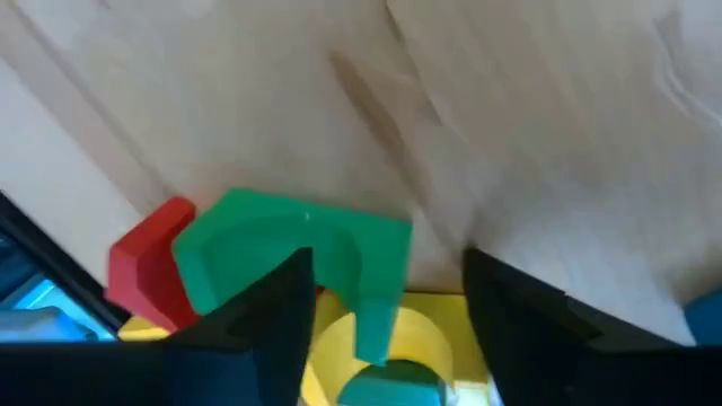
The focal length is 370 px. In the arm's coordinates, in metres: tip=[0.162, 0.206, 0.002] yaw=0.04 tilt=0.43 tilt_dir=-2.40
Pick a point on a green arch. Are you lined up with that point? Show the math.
Green arch: pixel (260, 231)
Going straight down, the gripper lands at: (399, 265)
Offset right in the image ≈ -0.041 m
Offset up in the image ≈ 0.008 m
Image right, in the arm's axes = (cos(yaw), sin(yaw)) = (cos(0.04), sin(0.04)) = (0.999, 0.040)
Image up, in the arm's axes = (-sin(yaw), cos(yaw)) = (-0.040, 0.999)
Move = offset right * image right + offset up * image up = -0.041 * (0.999, 0.040) + 0.008 * (-0.040, 0.999) = (-0.041, 0.006) m
Target = tip + move = (0.162, 0.206) + (-0.041, 0.006) = (0.121, 0.212) m
Distance to move = sqrt((-0.041)^2 + 0.006^2) = 0.041 m
Lined up (within 0.02 m)? 0.041 >= 0.02, so no
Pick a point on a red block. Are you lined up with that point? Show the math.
Red block: pixel (152, 271)
Going straight down, the gripper lands at: (399, 265)
Offset right in the image ≈ -0.072 m
Offset up in the image ≈ -0.005 m
Image right, in the arm's axes = (cos(yaw), sin(yaw)) = (cos(0.04), sin(0.04)) = (0.999, 0.040)
Image up, in the arm's axes = (-sin(yaw), cos(yaw)) = (-0.040, 0.999)
Move = offset right * image right + offset up * image up = -0.072 * (0.999, 0.040) + (-0.005) * (-0.040, 0.999) = (-0.072, -0.008) m
Target = tip + move = (0.162, 0.206) + (-0.072, -0.008) = (0.090, 0.198) m
Distance to move = sqrt((-0.072)^2 + (-0.008)^2) = 0.072 m
Lined up (within 0.02 m)? 0.072 >= 0.02, so no
